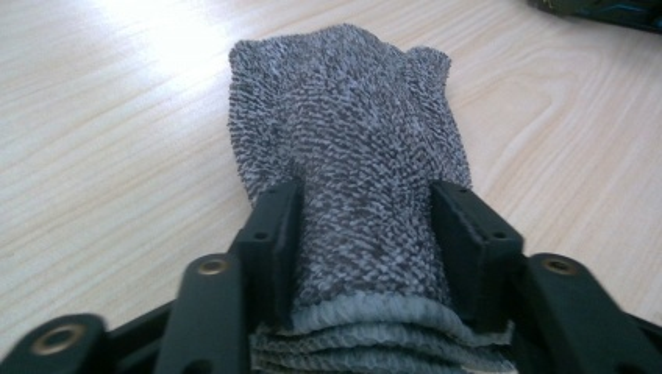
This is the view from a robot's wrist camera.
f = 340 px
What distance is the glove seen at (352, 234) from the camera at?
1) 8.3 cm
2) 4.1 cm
1) 8.3 cm
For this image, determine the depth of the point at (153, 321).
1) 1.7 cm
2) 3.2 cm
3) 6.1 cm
3) 6.1 cm
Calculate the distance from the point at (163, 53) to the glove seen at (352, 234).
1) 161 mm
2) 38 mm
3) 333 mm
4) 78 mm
1) 161 mm
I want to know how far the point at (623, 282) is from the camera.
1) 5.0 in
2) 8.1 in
1) 5.0 in
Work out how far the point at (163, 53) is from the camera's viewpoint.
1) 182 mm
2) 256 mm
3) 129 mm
1) 182 mm
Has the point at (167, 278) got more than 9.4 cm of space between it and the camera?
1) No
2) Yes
2) Yes
